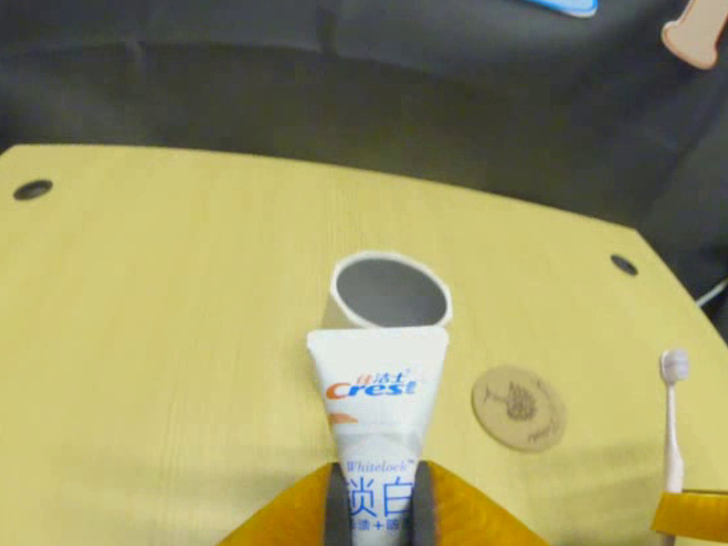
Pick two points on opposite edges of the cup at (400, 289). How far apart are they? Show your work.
True size ~ 9.2 cm
Endpoints: (330, 289), (447, 289)
Size in pixels = 447 - 330 = 117 px
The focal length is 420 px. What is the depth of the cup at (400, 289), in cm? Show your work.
Distance from the camera = focal length * true size / size in pixels = 420 * 9.2 / 117 = 33.0 cm
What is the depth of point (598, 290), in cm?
57.2
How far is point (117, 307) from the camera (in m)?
0.335
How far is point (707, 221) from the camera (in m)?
0.702
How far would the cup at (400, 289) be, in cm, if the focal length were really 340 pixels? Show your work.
Distance from the camera = focal length * true size / size in pixels = 340 * 9.2 / 117 = 26.7 cm
